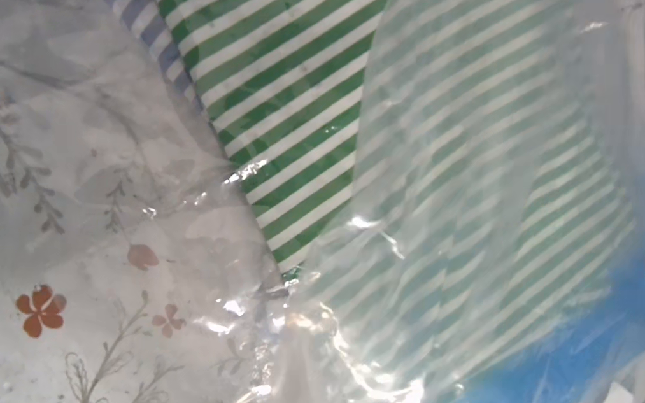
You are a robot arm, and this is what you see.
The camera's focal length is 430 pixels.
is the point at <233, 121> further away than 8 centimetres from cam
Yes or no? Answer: yes
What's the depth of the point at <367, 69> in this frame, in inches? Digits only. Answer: 7.1
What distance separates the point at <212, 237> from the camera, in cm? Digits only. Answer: 17.7
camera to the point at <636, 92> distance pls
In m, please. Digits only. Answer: 0.294
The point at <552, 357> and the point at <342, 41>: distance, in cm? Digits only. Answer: 19.8
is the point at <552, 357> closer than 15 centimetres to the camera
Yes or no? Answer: no
